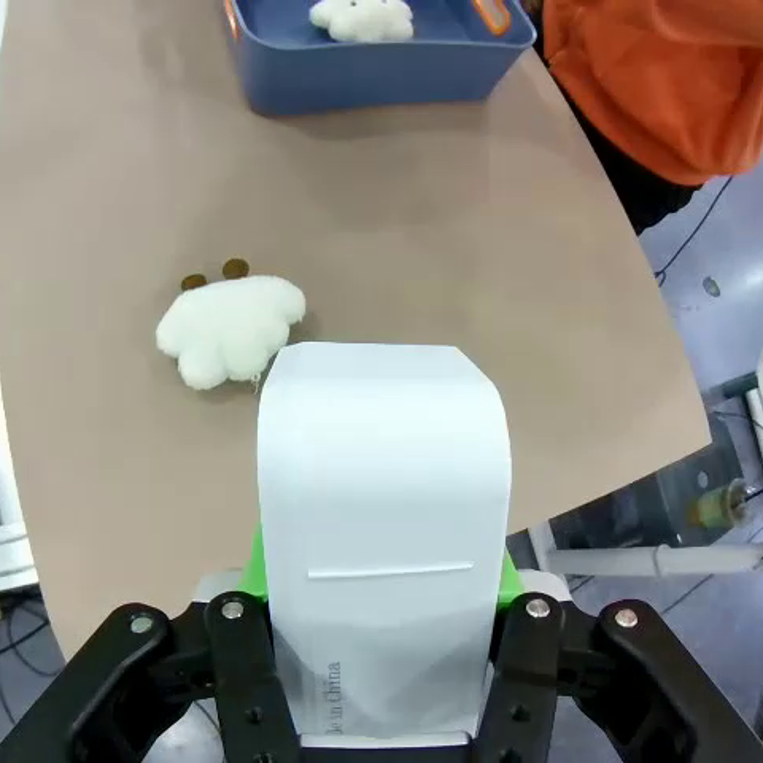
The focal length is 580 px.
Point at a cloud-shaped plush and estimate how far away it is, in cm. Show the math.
Location: (223, 329)
Opposite edges: (157, 346), (302, 317)
Size in pixels = √((302 - 157)² + (346 - 317)²) = 148 px
Actual size ≈ 10.4 cm
Distance from the camera = focal length · actual size / size in pixels = 580 · 10.4 / 148 = 40.8 cm
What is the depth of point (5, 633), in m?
1.049
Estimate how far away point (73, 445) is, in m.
0.376
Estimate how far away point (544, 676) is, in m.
0.082
